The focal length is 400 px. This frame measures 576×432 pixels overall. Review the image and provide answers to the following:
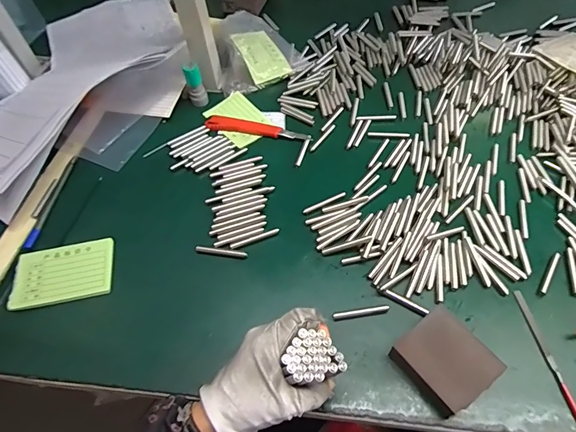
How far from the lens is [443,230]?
452 millimetres

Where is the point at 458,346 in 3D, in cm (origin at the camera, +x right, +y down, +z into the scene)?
(16.0, 12.2, 36.3)

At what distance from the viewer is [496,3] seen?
75.7 centimetres

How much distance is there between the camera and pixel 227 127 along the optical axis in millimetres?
576

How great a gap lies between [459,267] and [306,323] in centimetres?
19.4

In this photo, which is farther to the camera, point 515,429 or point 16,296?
point 16,296

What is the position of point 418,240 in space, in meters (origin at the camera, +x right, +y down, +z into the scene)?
(0.148, 0.028, 0.443)

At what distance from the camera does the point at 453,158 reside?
1.700 ft

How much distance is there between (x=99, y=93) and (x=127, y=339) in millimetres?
376

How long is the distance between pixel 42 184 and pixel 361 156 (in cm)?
40.8

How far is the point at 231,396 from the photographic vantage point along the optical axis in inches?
12.74

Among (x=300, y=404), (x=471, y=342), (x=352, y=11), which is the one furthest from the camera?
(x=352, y=11)

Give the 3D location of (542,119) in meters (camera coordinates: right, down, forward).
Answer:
(0.369, -0.140, 0.550)

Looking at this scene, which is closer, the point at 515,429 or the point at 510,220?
the point at 515,429

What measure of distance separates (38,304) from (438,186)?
47.2 centimetres

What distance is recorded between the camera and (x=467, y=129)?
55.2 centimetres

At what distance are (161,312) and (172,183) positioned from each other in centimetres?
23.1

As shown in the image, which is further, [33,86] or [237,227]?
[33,86]

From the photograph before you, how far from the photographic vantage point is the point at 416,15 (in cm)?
72.3

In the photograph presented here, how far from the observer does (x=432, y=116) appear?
568 millimetres

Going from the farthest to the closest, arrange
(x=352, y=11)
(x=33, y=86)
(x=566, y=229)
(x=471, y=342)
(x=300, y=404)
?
(x=352, y=11)
(x=33, y=86)
(x=566, y=229)
(x=471, y=342)
(x=300, y=404)

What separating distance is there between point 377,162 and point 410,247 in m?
0.14

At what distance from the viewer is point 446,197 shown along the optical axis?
1.576 ft
